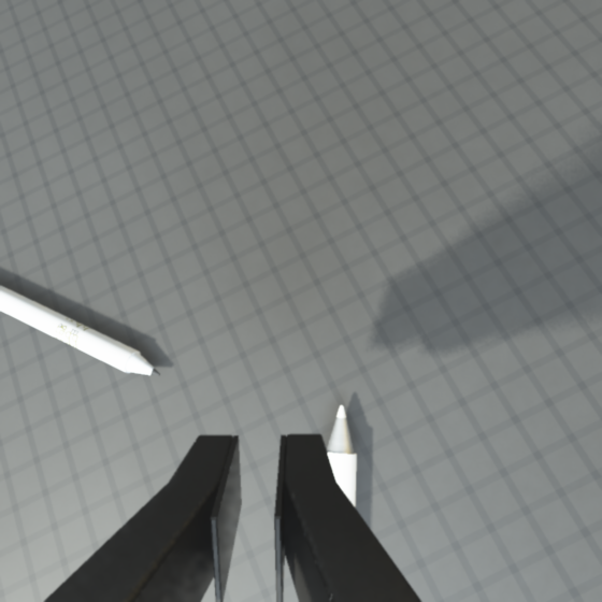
### From where this photo was taken, how far away is the pen at (74, 333)? In centimetres, please.
It's about 17.6 cm away.

### The surface at (474, 52) — depth? In centimetres, please.
I'd estimate 19.5 cm.

### Estimate how far from the lens the surface at (331, 81) is. In centimetres, please.
Roughly 20.2 cm from the viewpoint.

### how far away is the surface at (349, 168) from the camera in this shot
In centimetres, please.
Close to 18.9 cm.

### Identify whichever of the surface at (77, 472) and the surface at (1, 213) lies farther from the camera.
Farther: the surface at (1, 213)

### How far does the surface at (386, 24) lie from the point of view of this shot? In centimetres, please.
About 20.6 cm.

### So how far is the pen at (74, 333) from the surface at (156, 89)? In centimetres, please.
I'd say 12.5 cm.

### Could you work out the distance between the surface at (386, 24) and the surface at (77, 472)? In centimetres, please.
About 23.9 cm.

